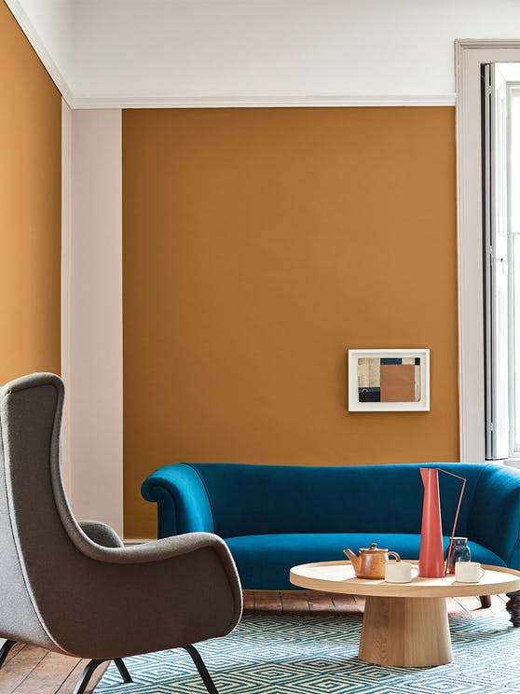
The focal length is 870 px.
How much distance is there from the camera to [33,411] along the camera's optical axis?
7.81 feet

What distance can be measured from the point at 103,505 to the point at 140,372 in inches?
32.8

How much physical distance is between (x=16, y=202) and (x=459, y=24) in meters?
3.00

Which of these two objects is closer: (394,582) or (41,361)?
(394,582)

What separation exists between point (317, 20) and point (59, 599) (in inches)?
164

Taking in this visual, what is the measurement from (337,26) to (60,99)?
1.77 m

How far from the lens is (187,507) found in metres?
4.19

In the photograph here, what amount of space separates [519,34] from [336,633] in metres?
3.76

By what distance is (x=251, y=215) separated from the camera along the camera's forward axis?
17.6 ft

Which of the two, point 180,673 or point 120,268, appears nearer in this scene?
point 180,673

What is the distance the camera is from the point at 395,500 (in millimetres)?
4723

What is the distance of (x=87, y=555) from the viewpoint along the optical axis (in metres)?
2.44

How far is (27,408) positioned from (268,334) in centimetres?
306

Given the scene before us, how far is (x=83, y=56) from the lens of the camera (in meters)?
5.40

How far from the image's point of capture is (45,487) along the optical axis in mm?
2393

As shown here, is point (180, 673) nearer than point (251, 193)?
Yes

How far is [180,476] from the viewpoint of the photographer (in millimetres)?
4406

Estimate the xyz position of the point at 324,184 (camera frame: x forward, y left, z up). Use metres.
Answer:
(5.37, -0.40, 1.00)

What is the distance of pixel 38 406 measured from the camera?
2396 mm

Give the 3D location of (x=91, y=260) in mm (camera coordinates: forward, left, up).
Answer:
(5363, 1038, 532)

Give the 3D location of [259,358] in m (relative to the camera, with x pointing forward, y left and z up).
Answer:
(5.32, 0.00, -0.07)
